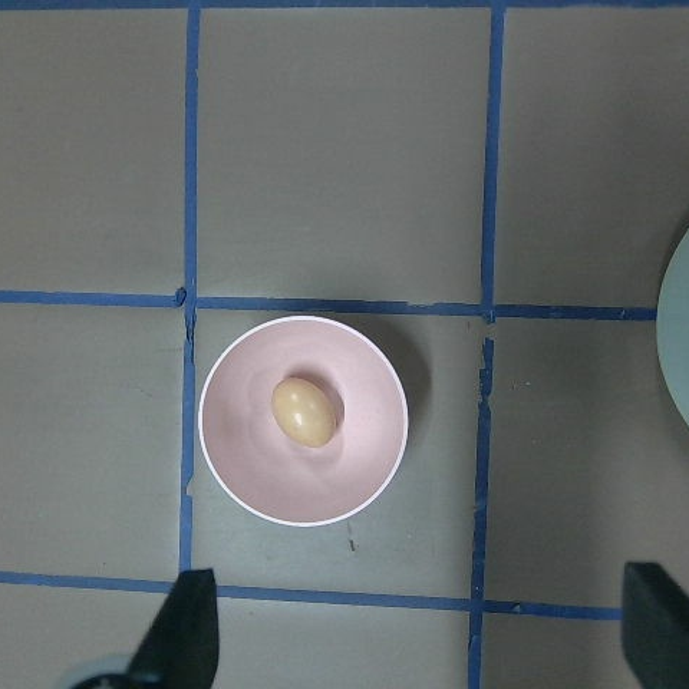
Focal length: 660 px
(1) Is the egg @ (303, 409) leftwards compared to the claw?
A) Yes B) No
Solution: A
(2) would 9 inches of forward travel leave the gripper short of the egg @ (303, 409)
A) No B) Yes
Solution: B
